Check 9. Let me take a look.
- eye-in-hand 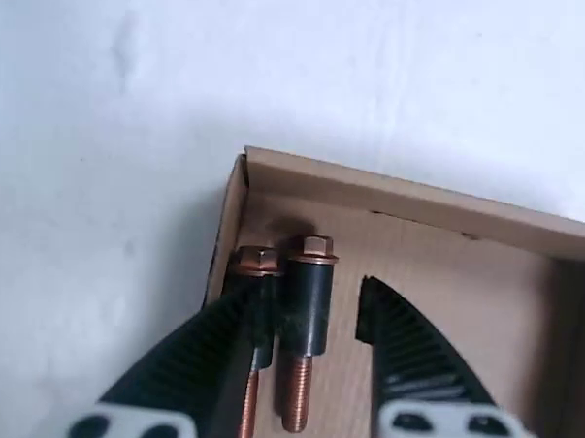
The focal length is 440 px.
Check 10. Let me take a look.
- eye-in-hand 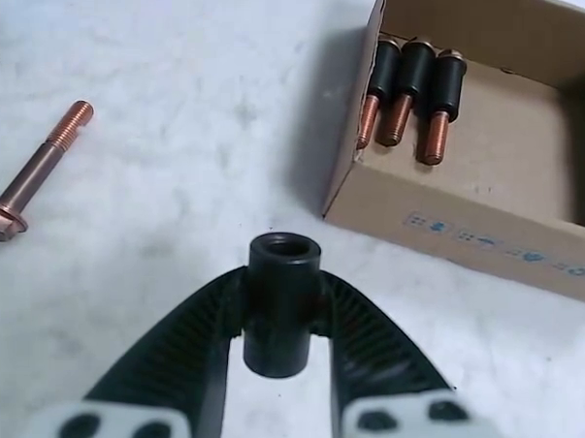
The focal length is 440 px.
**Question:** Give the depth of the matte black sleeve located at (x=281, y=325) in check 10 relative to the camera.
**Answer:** 12.1cm

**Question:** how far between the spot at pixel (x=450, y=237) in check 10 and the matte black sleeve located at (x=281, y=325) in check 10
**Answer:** 10.3cm

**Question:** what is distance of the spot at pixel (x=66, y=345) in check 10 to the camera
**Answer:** 16.9cm

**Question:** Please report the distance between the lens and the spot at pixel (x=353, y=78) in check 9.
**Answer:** 17.1cm

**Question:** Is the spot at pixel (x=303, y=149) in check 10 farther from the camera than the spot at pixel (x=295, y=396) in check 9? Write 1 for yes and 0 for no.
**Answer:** 1

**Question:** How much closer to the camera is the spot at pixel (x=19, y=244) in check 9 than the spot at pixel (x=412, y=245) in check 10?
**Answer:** 4.7cm

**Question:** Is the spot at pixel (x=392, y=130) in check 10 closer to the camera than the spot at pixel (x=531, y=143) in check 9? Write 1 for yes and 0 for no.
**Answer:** 0

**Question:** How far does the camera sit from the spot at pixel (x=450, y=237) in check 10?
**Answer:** 19.2cm

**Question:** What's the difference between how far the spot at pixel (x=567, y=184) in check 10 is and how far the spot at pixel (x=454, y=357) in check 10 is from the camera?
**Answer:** 5.0cm

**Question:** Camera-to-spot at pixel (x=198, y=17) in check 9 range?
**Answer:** 16.6cm

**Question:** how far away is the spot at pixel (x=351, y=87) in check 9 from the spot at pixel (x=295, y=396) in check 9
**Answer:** 11.8cm

